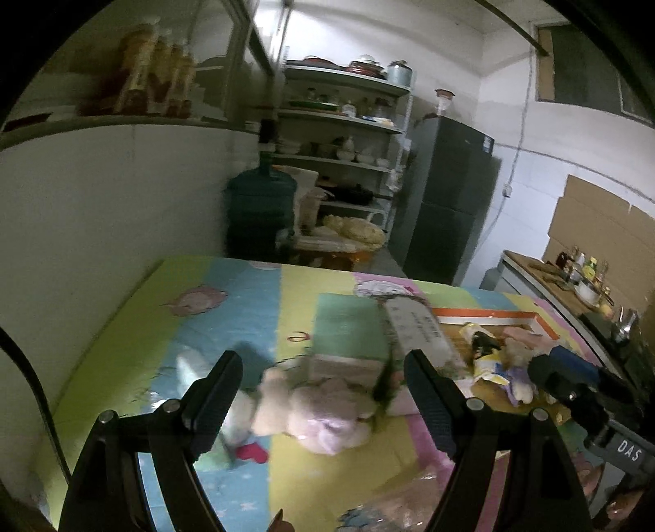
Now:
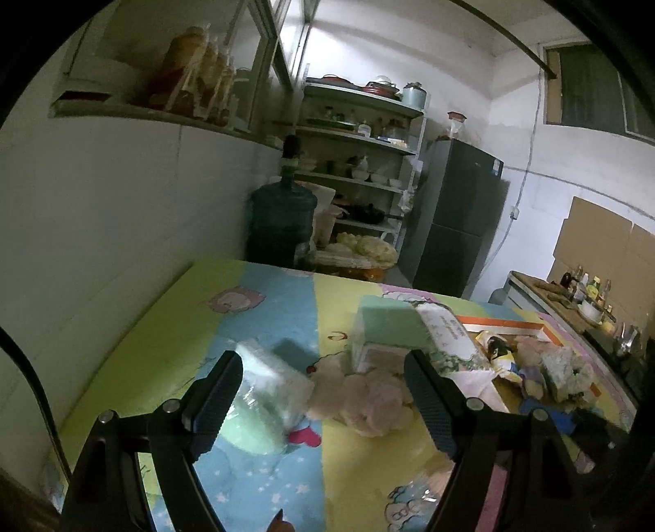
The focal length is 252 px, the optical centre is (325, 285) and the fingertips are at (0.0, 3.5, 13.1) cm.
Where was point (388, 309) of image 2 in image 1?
[347, 309]
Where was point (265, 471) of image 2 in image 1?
[212, 487]
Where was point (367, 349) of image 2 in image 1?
[316, 358]
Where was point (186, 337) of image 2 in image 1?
[146, 344]
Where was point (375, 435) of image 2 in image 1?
[327, 453]
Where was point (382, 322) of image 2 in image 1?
[339, 325]
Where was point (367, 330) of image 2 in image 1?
[319, 335]
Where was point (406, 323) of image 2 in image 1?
[367, 325]
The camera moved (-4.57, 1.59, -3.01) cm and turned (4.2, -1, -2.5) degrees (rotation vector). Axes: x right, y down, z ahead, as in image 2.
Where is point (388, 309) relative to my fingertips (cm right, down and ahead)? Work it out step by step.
Match in image 1: (347, 309)
Lens distortion: small
Corrected for the turn = (347, 309) rotated by (-4.2, 1, 2.5) degrees = (350, 329)
Disparity in x = 350 - 388 = -38 px
Pixels from centre = 350 - 325 = 25 px
Depth = (focal length * move right - pixels from centre * move ahead) / disparity = (252 * (-4.57) - 25 * (-3.01)) / (-38) = (-1151.64 - (-75.25)) / (-38) = -1076.39 / (-38) = 28.3 cm
Right of the camera ~ 7.2 cm
Down from the camera ~ 2.8 cm
From the fingertips = (right, down, depth) - fingertips = (7.2, 2.8, 28.3) - (0.0, 3.5, 13.1) = (7.2, -0.7, 15.2) cm
Is that point where the fingertips would close? no
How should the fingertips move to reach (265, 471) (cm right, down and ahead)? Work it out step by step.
Match in image 1: (212, 487)
Lens distortion: too large to triangulate
Depth by eye ~ 15.3 cm
Right of the camera ~ -4.7 cm
Down from the camera ~ 14.6 cm
From the fingertips = (right, down, depth) - fingertips = (-4.7, 14.6, 15.3) - (0.0, 3.5, 13.1) = (-4.7, 11.1, 2.2) cm
Is that point where the fingertips would close? no
